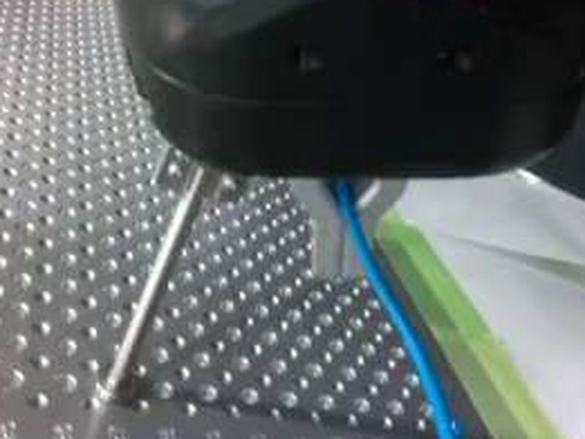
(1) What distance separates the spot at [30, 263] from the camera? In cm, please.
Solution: 32.2 centimeters
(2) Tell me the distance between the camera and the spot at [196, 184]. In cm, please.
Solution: 23.0 centimeters
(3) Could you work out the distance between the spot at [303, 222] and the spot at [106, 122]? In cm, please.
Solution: 15.3 centimeters
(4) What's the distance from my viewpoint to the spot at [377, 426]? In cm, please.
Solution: 32.4 centimeters
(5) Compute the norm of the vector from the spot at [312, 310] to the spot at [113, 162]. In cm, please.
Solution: 15.9 centimeters
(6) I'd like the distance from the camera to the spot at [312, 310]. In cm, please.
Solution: 38.0 centimeters
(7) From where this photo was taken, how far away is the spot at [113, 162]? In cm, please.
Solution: 42.9 centimeters
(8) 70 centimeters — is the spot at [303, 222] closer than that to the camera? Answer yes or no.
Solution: yes
